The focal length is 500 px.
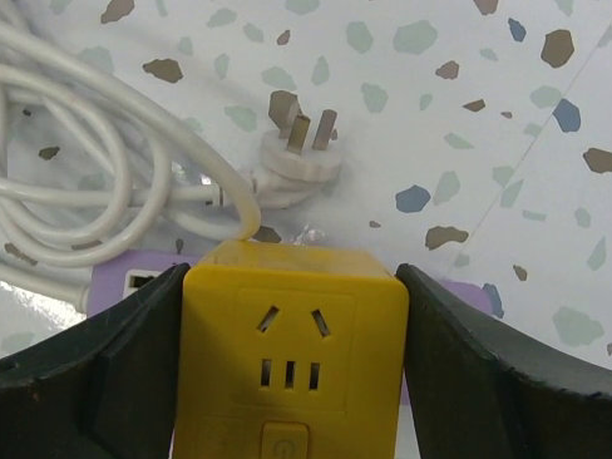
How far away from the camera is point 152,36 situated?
233 mm

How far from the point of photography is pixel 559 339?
21.9 centimetres

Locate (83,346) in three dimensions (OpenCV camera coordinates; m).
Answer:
(-0.039, 0.020, 0.085)

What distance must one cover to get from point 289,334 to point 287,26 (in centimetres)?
16.6

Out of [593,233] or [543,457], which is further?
[593,233]

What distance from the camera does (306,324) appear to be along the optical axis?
11.7 cm

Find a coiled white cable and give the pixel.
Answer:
(50,161)

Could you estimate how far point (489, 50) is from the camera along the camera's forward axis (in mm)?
228

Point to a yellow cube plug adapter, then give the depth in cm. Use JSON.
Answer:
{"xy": [291, 368], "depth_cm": 11.8}

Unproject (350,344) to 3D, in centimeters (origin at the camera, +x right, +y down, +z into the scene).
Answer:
(1.0, 2.7, 11.8)

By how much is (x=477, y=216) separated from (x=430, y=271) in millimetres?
33

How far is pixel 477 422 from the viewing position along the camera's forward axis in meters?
0.083

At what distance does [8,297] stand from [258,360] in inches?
6.58

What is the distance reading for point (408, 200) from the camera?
0.737ft

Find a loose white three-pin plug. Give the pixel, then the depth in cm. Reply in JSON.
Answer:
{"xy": [294, 161], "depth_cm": 19.5}

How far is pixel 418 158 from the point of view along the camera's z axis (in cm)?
22.6

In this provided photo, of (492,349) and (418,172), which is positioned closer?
(492,349)

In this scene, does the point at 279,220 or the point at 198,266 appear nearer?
the point at 198,266

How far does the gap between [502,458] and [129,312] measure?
75 millimetres

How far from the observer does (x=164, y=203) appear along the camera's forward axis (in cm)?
19.5
